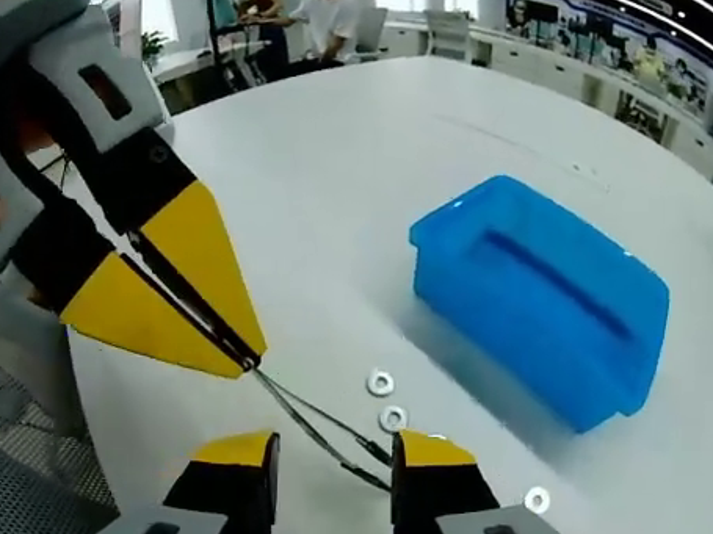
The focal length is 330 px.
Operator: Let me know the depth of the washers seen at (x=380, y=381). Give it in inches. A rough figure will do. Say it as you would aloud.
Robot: seven inches
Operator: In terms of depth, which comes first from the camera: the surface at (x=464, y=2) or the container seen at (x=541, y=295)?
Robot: the container seen at (x=541, y=295)
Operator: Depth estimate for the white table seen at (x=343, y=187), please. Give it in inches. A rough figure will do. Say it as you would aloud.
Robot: thirteen inches
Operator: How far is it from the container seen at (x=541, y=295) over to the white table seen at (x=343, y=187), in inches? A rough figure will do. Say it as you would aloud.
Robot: eight inches
